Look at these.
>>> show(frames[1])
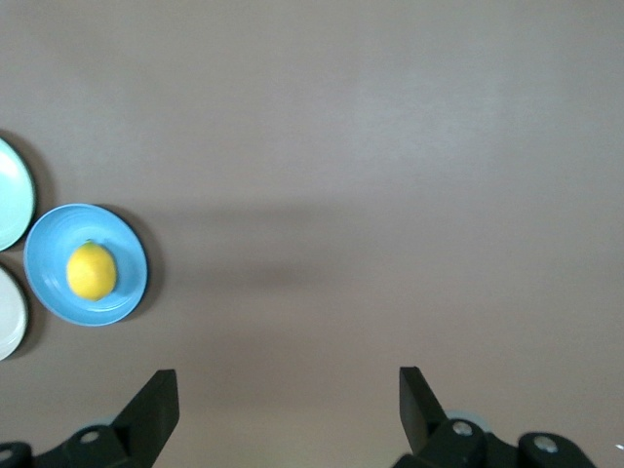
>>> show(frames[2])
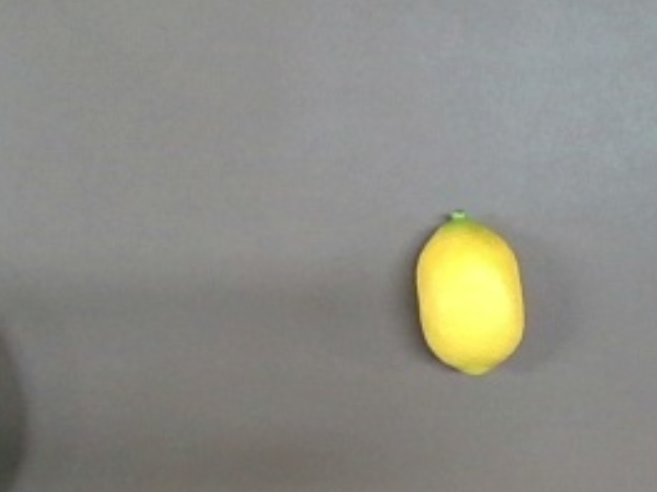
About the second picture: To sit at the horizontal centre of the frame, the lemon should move left.
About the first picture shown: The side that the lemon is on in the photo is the left.
